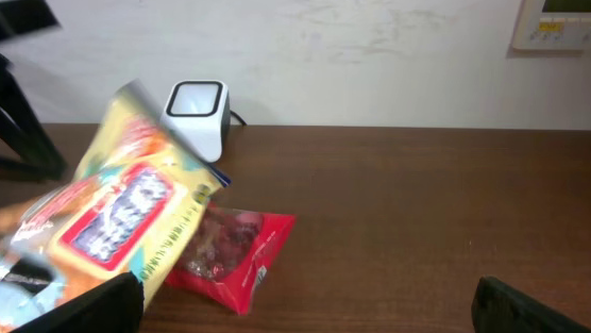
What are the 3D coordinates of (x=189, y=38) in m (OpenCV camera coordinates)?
(-0.170, -0.206, 0.560)

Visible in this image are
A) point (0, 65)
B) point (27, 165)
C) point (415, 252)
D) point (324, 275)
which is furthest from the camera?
point (415, 252)

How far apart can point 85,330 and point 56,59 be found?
66.3 cm

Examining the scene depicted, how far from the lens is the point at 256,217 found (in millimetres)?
323

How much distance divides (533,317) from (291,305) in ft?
0.797

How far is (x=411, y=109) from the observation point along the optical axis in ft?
1.975

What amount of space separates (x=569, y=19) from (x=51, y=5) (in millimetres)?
799

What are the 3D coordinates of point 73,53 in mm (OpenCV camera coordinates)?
(-369, -188, 582)

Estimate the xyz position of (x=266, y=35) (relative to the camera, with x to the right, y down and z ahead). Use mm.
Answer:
(-46, -209, 551)

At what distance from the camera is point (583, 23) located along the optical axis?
0.508 m

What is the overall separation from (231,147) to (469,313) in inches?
15.63

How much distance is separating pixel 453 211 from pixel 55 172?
395mm

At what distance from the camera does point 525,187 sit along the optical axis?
446 millimetres

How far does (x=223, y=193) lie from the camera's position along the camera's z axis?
17.31 inches

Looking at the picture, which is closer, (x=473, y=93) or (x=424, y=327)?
(x=424, y=327)

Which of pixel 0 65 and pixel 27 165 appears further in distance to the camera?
pixel 27 165

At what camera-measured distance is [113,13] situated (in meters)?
0.546

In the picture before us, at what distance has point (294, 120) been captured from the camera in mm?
624

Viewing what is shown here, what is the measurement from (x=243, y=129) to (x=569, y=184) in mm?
498

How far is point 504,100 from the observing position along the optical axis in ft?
1.916

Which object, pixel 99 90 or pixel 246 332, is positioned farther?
pixel 99 90

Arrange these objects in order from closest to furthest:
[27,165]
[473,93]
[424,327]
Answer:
[27,165] → [424,327] → [473,93]

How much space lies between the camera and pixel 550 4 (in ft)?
1.631
